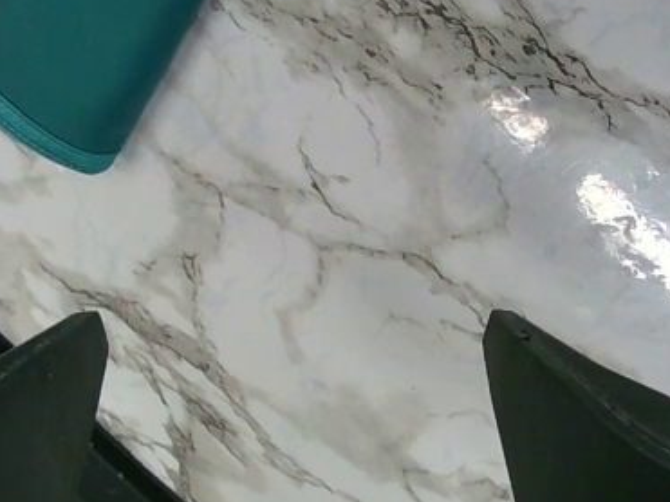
The image puts the spot at column 414, row 76 at a depth of 20.4 centimetres.
The scene depth at the spot at column 477, row 136 is 20.6 centimetres.
The distance from the camera to the spot at column 647, row 118 is 18.7 centimetres.
The 3D distance between the spot at column 93, row 376 and the spot at column 477, row 136 comes to 12.5 centimetres.
